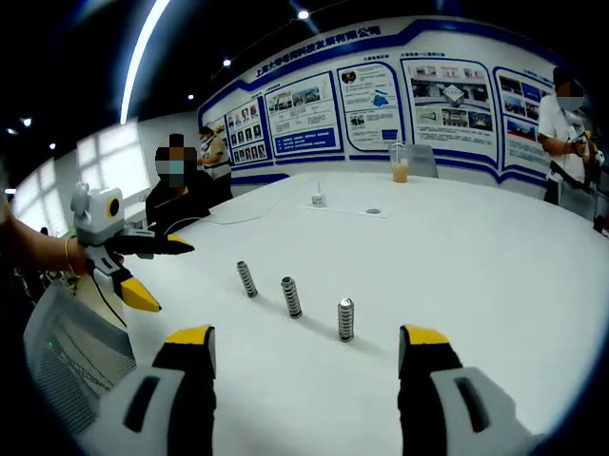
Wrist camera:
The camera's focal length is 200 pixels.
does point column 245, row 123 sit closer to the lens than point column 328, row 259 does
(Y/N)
N

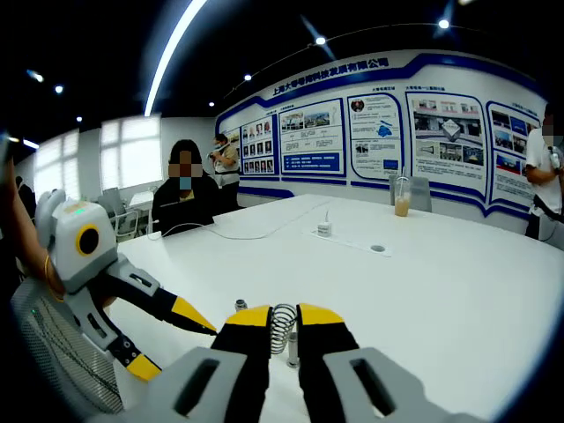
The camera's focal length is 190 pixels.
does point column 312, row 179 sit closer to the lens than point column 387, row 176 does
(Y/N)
N

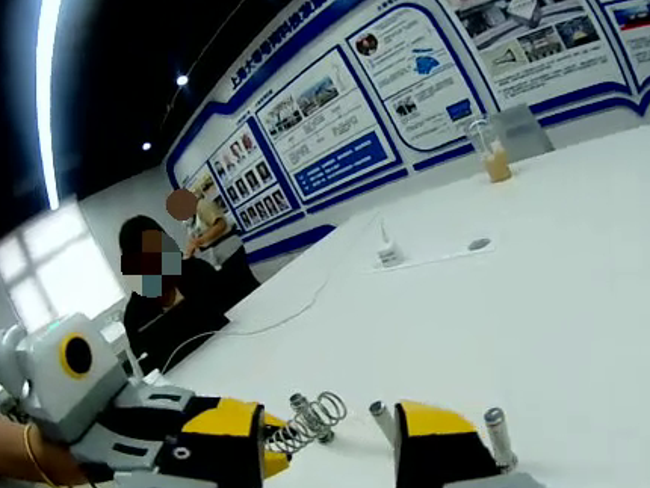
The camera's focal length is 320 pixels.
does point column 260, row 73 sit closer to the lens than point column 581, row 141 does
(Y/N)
N

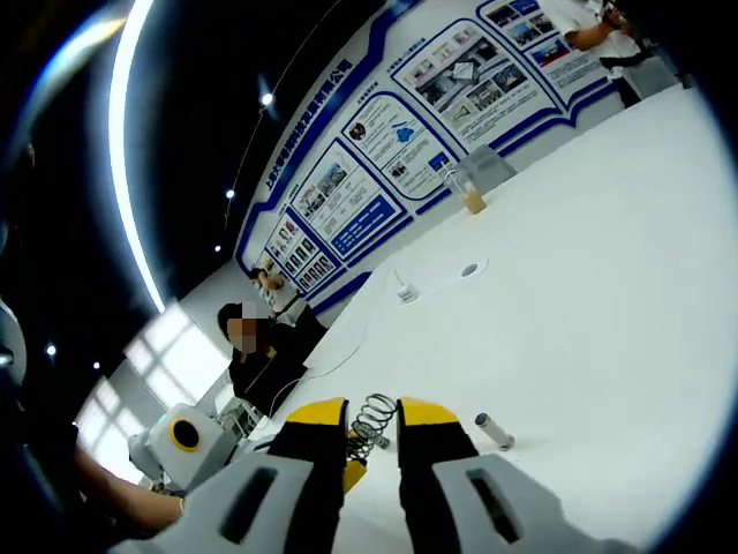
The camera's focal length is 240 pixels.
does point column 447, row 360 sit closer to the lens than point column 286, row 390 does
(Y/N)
Y

